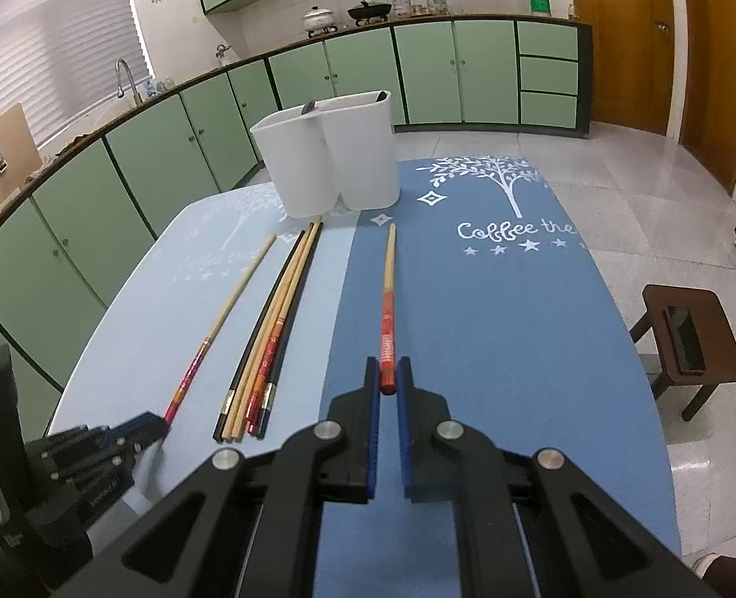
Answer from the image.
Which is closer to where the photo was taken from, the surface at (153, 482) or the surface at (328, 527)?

The surface at (328, 527)

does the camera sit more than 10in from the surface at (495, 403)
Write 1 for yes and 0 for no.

0

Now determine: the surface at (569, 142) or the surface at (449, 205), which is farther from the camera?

The surface at (569, 142)

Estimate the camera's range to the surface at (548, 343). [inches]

7.8in

